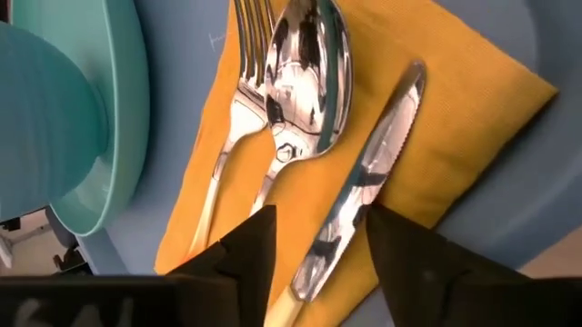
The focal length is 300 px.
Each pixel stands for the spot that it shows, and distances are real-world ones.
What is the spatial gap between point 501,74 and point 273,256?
0.081 metres

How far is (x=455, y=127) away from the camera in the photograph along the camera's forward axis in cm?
7.9

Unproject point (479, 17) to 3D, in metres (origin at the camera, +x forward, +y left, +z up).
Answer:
(0.076, -0.049, 0.039)

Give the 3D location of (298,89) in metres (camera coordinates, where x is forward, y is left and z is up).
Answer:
(0.100, -0.002, 0.026)

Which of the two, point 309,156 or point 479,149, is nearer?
point 479,149

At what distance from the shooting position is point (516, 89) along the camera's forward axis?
70mm

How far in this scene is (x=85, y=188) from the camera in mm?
275

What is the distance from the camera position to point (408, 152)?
87 millimetres

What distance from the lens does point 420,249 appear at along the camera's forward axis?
0.232 feet

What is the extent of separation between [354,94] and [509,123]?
0.044m

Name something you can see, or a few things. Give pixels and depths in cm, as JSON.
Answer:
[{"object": "knife", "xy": [358, 185], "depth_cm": 9.5}]

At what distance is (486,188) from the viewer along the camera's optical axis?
79 mm

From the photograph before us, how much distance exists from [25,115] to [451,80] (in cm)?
23.6

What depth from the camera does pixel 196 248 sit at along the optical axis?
16.1cm

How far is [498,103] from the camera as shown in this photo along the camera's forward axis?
2.86 inches

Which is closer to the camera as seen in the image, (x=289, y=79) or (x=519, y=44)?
(x=519, y=44)

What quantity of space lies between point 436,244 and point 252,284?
4.6cm

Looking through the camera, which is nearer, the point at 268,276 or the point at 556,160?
the point at 556,160
